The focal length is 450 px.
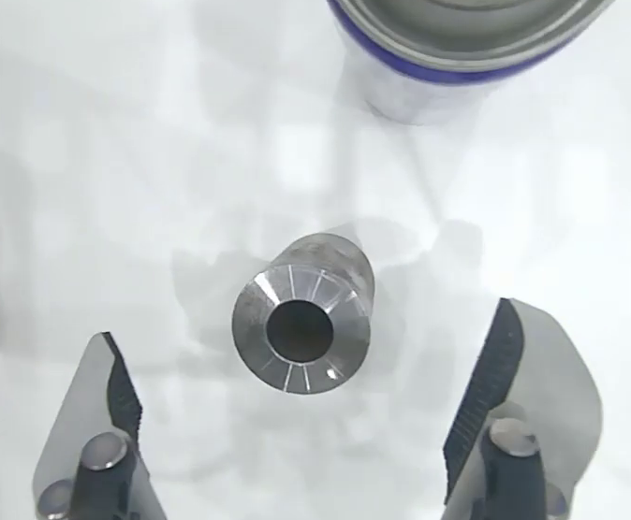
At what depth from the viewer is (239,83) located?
0.154 metres

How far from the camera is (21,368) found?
20.1 cm

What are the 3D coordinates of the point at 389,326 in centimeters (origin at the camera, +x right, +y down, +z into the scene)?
(2.8, 2.6, 16.7)

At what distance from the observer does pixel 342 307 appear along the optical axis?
112 mm

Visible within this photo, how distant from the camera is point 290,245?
159 millimetres

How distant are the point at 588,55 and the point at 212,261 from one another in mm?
142

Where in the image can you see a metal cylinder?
(349, 283)

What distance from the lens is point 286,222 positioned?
0.164 meters

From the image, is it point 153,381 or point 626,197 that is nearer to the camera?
point 626,197

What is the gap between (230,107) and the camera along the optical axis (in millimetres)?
157

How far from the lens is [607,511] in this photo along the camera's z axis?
170mm

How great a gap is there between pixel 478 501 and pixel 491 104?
117 millimetres

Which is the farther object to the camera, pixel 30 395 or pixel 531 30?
pixel 30 395

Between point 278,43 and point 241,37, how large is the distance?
1.3cm

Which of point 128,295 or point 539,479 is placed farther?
point 128,295

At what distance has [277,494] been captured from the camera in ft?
0.643

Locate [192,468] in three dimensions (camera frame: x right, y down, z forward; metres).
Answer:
(-0.056, 0.095, 0.200)

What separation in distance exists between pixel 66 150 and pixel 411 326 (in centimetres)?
14.4
